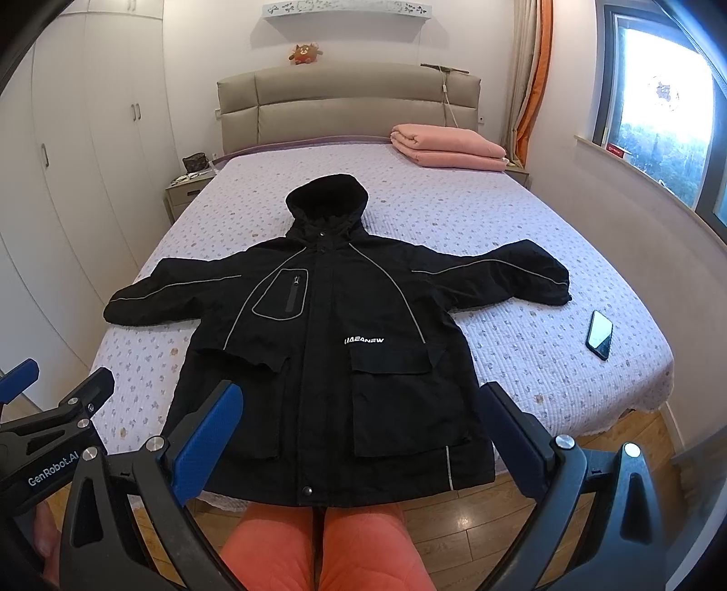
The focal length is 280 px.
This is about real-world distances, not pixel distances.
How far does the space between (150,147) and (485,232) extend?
7.166ft

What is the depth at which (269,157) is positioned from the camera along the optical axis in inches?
59.36

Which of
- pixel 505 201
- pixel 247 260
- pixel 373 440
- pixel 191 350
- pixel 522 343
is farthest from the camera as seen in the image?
pixel 505 201

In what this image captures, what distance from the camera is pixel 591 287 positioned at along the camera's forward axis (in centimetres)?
67.6

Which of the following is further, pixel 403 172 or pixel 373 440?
pixel 403 172

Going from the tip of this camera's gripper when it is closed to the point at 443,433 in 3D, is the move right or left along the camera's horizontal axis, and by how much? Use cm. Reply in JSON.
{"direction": "right", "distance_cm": 11.3}

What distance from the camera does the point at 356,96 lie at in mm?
1548

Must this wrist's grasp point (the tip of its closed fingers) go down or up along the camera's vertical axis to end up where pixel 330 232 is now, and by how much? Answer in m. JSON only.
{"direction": "up", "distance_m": 0.221}

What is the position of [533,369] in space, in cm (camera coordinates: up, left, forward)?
(-14.0, -35.0, 48.4)

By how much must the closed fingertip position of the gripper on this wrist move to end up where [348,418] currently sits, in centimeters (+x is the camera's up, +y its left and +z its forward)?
(-12.6, 2.1, 23.7)

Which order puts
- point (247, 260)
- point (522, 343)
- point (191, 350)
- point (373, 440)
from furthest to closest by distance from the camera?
point (247, 260)
point (522, 343)
point (191, 350)
point (373, 440)

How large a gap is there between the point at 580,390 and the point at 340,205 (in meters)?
0.799

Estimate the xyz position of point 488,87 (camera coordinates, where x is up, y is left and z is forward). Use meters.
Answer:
(1.823, -1.073, 1.668)

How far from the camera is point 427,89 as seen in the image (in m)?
1.545

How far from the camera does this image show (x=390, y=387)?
1.311 ft

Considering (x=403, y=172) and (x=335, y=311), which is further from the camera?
(x=403, y=172)

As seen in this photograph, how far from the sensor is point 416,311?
51.2 cm

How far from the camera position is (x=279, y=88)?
4.683ft

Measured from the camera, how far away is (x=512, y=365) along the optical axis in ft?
1.616

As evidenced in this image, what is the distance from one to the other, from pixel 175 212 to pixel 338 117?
1439mm

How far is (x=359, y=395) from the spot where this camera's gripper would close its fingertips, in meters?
0.275

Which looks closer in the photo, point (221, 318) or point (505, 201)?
point (221, 318)

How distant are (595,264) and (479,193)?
614 mm

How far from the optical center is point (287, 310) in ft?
1.679

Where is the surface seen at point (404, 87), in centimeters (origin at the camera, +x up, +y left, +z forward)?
(150.9, -29.2, 152.6)

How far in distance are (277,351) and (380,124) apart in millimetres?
1817

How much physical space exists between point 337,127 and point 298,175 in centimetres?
72.1
